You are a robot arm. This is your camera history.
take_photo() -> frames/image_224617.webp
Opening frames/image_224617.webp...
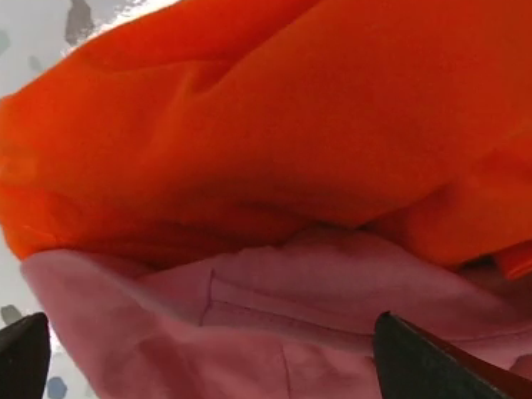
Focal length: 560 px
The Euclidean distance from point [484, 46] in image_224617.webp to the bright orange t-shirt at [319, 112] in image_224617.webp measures 4.4 centimetres.
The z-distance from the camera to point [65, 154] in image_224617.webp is 15.3 centimetres.
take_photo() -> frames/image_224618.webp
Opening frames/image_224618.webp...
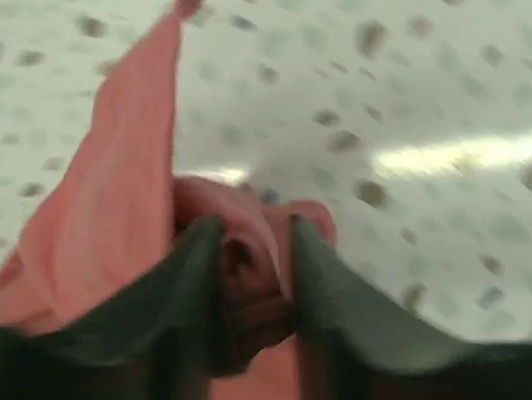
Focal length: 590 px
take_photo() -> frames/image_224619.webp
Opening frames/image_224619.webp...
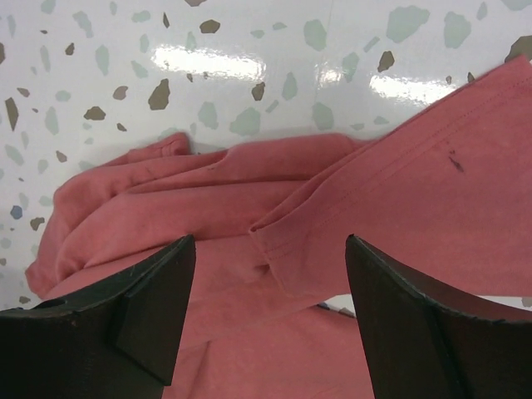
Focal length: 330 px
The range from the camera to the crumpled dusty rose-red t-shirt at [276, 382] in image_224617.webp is 22.0 centimetres.
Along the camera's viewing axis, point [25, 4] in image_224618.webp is 46.8 centimetres out.
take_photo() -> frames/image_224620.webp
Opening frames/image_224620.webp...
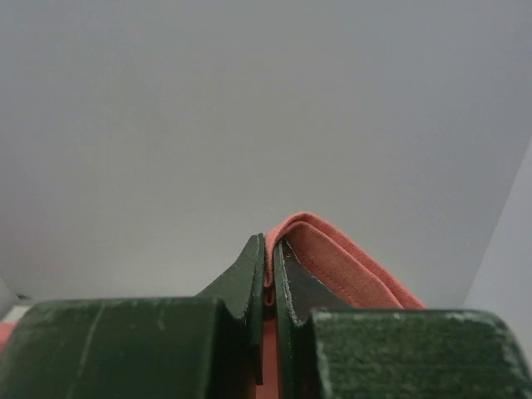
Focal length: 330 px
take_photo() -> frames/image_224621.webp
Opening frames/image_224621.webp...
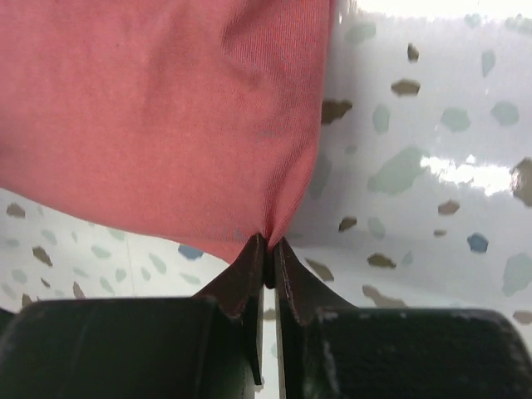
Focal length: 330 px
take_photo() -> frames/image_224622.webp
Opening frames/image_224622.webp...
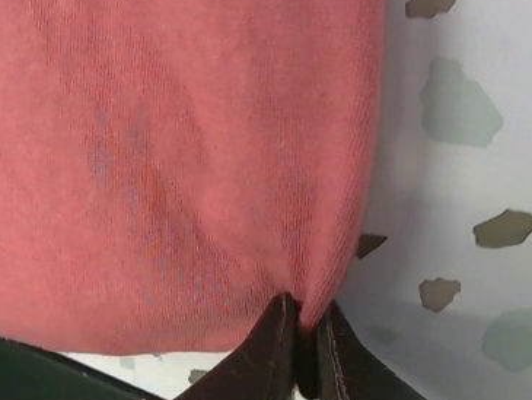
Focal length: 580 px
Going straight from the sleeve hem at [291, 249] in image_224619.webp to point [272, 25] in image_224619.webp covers 14.1 centimetres.
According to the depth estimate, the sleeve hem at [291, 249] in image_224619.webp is 19.5 centimetres from the camera.
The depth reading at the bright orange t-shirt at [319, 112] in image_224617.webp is 14.2 centimetres.
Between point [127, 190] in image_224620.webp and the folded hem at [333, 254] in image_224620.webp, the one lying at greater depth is point [127, 190] in image_224620.webp.
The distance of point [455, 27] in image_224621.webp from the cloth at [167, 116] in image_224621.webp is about 12.2 centimetres.
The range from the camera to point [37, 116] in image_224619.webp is 26.2 centimetres.
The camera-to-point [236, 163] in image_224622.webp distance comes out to 13.3 centimetres.
